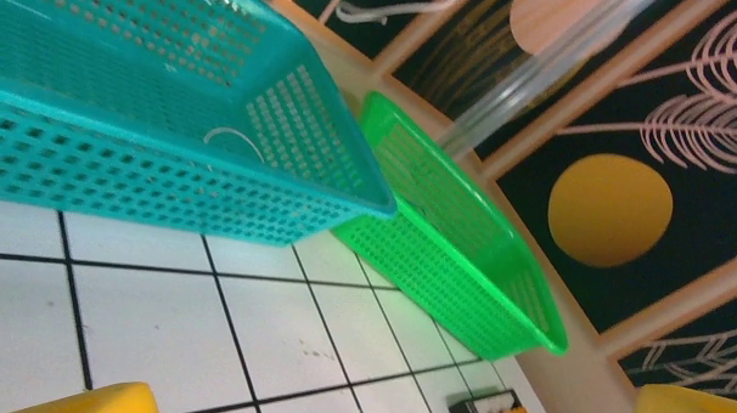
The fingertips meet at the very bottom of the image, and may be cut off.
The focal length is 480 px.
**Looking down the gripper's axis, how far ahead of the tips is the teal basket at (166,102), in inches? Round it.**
Approximately 15 in.

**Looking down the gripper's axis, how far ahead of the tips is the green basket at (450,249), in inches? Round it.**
Approximately 14 in.

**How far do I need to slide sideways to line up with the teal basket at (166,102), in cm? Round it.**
Something like 20 cm left.

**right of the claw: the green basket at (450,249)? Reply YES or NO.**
YES

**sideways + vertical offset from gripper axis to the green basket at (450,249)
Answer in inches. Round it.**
It's 2 in right and 6 in down in the gripper's frame.

